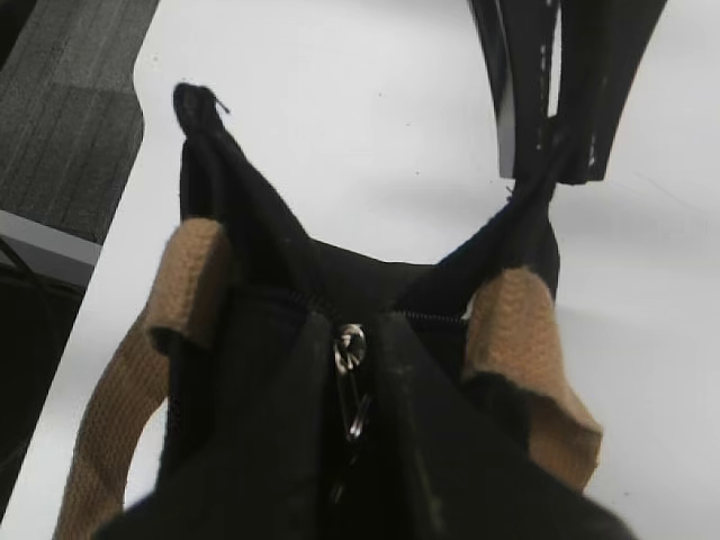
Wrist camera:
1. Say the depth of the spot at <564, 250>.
13.0 inches.
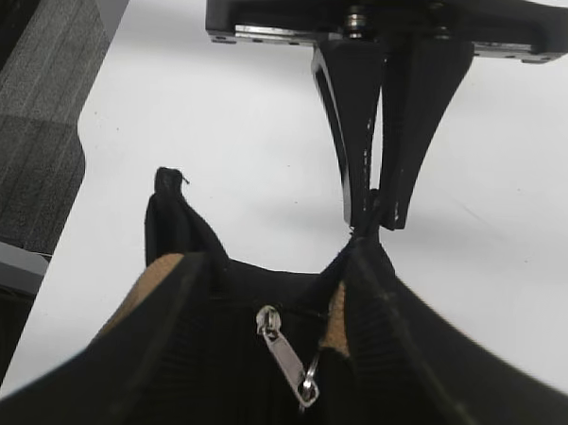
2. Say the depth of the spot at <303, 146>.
16.9 inches.
